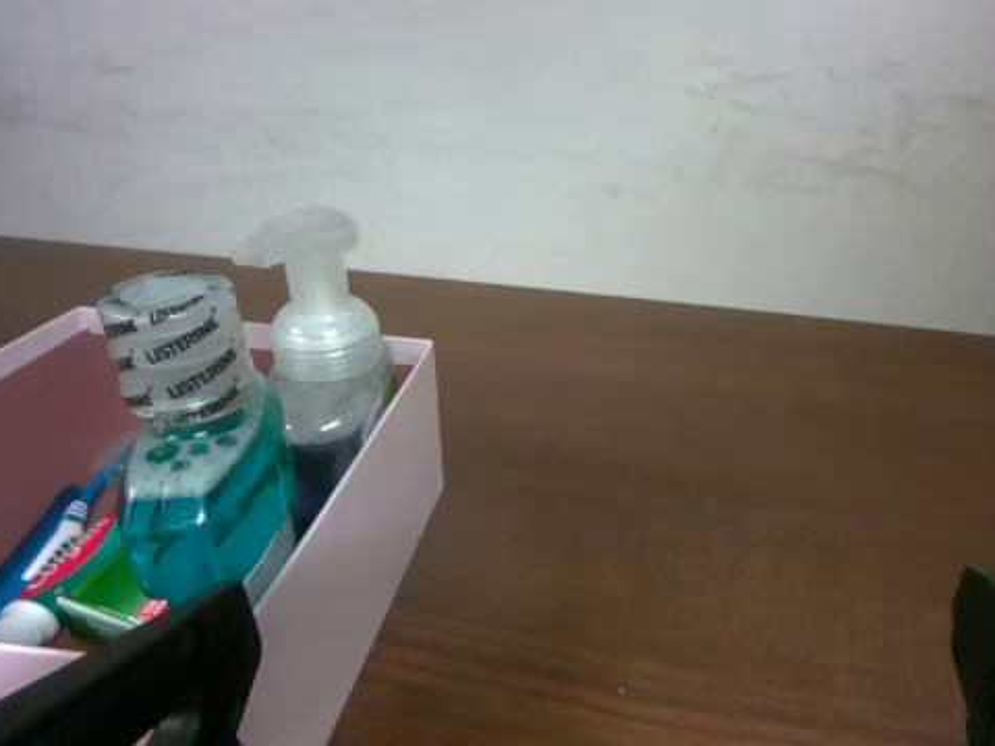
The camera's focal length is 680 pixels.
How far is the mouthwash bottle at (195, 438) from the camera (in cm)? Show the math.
Real size ~ 3.8 cm
Opposite edges: (136, 444), (282, 430)
Size in pixels = sqrt((282 - 136)**2 + (444 - 430)**2) = 147 px
Distance = focal length * real size / size in pixels = 680 * 3.8 / 147 = 17.6 cm
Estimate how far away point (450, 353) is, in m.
0.52
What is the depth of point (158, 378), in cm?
16.4
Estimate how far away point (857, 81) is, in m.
0.51
